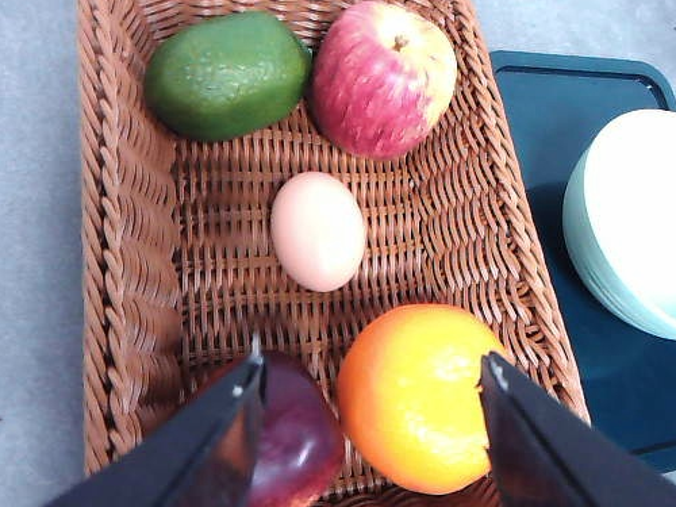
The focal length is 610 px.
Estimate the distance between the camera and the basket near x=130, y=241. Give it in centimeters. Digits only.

24.5

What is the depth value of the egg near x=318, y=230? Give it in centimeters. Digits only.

27.8

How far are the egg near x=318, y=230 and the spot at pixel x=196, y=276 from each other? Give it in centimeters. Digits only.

6.3

